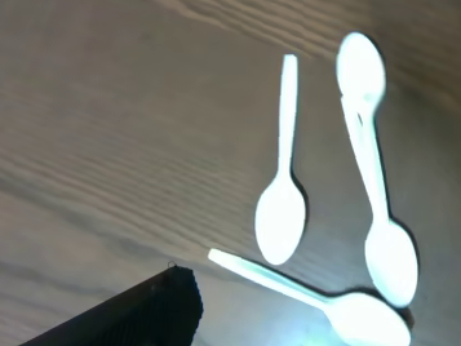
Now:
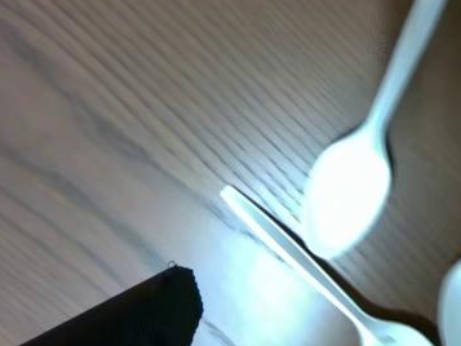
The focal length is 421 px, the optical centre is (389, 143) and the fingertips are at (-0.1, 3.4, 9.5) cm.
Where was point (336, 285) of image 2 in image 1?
[298, 287]
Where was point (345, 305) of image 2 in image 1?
[308, 297]
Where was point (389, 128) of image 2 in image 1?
[293, 170]
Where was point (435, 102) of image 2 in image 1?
[314, 146]
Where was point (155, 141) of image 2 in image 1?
[157, 239]
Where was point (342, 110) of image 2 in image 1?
[263, 172]
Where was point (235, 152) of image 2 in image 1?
[208, 226]
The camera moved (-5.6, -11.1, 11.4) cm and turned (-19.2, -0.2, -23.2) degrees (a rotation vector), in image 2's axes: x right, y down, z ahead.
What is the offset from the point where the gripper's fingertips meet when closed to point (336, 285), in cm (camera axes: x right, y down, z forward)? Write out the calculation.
Same point in image 1: (298, 287)
Lens distortion: small
Corrected for the turn = (298, 287) rotated by (19.2, 0.2, 23.2) degrees = (283, 100)
Parallax in y = 100 - 285 = -185 px
Pixels from centre = 100 - 143 = -43 px
Depth = (focal length · move down - pixels from centre · move ahead) / parallax = (421 · (-11.1) - (-43) · 11.4) / (-185) = (-4673.1 - (-490.2)) / (-185) = -4182.9 / (-185) = 22.6 cm
Right of the camera = (x - centre x) · depth / focal length = (336 - 389) · 22.6 / 421 = -2.8 cm
Down from the camera = (y - centre y) · depth / focal length = (285 - 143) · 22.6 / 421 = 7.6 cm
Offset = (right, down, depth) - fingertips = (-2.8, 7.6, 22.6) - (-0.1, 3.4, 9.5) = (-2.7, 4.2, 13.1) cm
Between the fingers? no
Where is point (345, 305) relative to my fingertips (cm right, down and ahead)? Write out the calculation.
Same point in image 1: (308, 297)
Lens distortion: small
Corrected for the turn = (308, 297) rotated by (19.2, 0.2, 23.2) degrees = (289, 112)
Parallax in y = 112 - 305 = -193 px
Pixels from centre = 112 - 143 = -31 px
Depth = (focal length · move down - pixels from centre · move ahead) / parallax = (421 · (-11.1) - (-31) · 11.4) / (-193) = (-4673.1 - (-353.4)) / (-193) = -4319.7 / (-193) = 22.4 cm
Right of the camera = (x - centre x) · depth / focal length = (345 - 389) · 22.4 / 421 = -2.3 cm
Down from the camera = (y - centre y) · depth / focal length = (305 - 143) · 22.4 / 421 = 8.6 cm
Offset = (right, down, depth) - fingertips = (-2.3, 8.6, 22.4) - (-0.1, 3.4, 9.5) = (-2.2, 5.2, 12.9) cm
Between the fingers? no
